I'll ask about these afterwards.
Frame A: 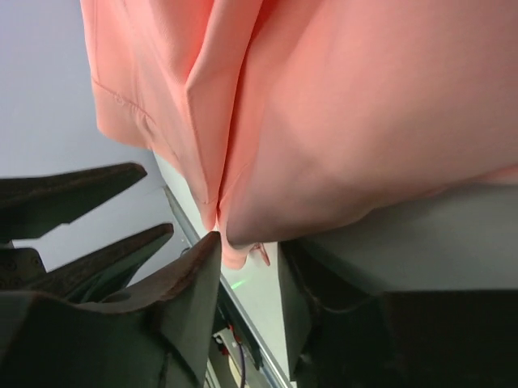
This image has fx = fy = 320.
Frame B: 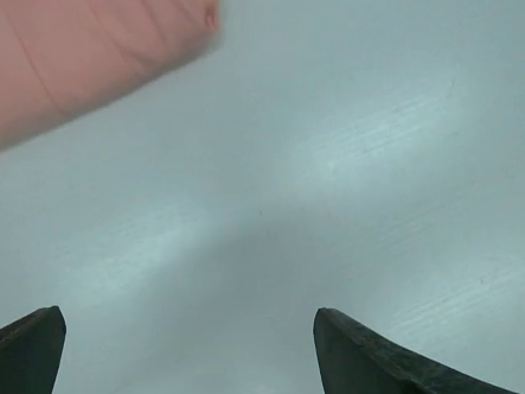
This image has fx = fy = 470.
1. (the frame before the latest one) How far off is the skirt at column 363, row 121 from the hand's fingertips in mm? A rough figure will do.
101
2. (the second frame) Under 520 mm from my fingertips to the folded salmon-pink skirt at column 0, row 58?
yep
